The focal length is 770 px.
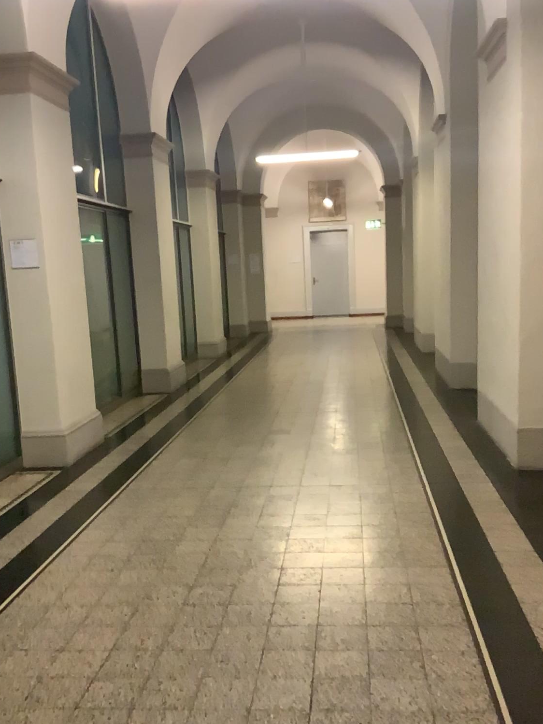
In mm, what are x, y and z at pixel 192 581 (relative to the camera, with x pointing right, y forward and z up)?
(-371, 3609, -1031)

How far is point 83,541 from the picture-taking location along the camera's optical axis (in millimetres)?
4190

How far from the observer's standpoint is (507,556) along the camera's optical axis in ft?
12.1

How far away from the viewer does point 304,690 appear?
2630 mm

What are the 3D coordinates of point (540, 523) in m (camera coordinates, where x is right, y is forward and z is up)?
(1.44, 4.11, -0.87)

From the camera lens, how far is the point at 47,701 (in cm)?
265

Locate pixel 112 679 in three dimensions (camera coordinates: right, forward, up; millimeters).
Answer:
(-574, 2771, -1148)

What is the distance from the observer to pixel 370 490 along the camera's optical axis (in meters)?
4.82

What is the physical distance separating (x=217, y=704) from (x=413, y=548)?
1.59m

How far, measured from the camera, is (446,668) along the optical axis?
2723 mm

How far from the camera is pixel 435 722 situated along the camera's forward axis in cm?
241

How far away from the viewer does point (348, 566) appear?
3.69 metres

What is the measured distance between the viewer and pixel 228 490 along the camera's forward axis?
16.2 feet
